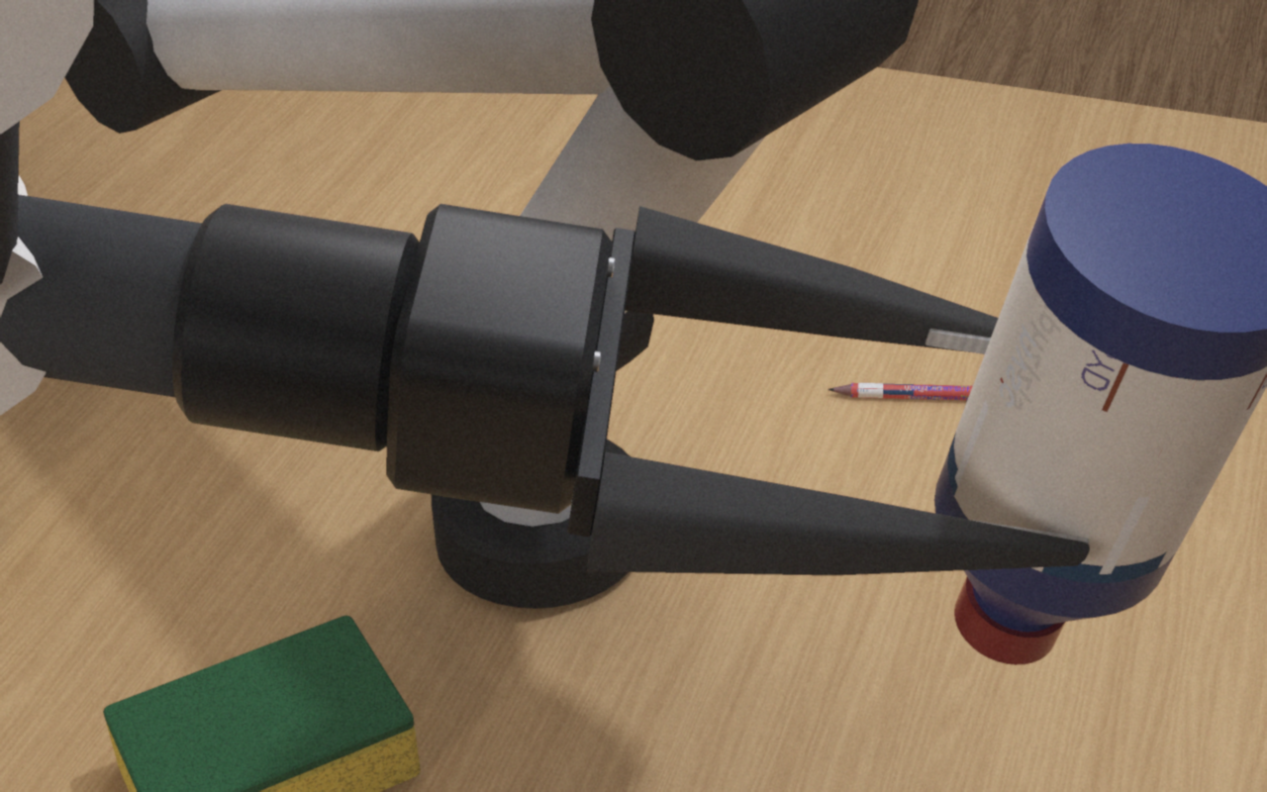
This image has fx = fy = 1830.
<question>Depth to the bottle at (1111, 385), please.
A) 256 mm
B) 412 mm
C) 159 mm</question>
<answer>B</answer>
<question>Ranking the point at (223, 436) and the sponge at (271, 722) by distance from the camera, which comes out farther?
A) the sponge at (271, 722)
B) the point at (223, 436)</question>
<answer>B</answer>
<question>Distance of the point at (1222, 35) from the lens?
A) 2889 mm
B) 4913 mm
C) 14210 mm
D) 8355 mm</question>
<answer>A</answer>
